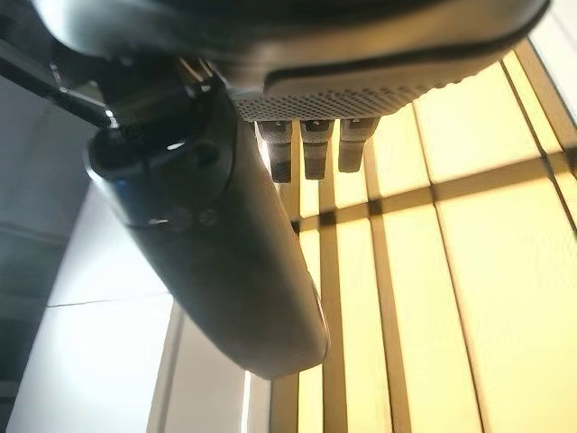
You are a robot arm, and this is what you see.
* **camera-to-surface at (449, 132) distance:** 71.6 cm
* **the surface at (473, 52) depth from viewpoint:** 5.0 cm
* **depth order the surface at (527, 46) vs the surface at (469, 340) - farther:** the surface at (527, 46)
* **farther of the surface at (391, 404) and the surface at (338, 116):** the surface at (391, 404)
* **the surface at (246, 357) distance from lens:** 10.0 cm
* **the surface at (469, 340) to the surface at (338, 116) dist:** 63.0 cm
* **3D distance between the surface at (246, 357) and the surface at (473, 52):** 10.6 cm
